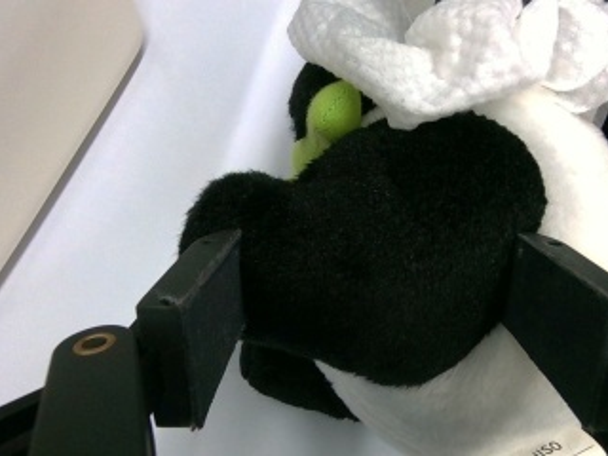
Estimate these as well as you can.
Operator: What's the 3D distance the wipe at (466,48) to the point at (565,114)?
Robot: 3.9 cm
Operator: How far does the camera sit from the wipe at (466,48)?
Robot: 10.7 cm
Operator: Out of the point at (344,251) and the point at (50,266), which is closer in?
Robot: the point at (344,251)
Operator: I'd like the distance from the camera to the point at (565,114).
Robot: 11.7 cm
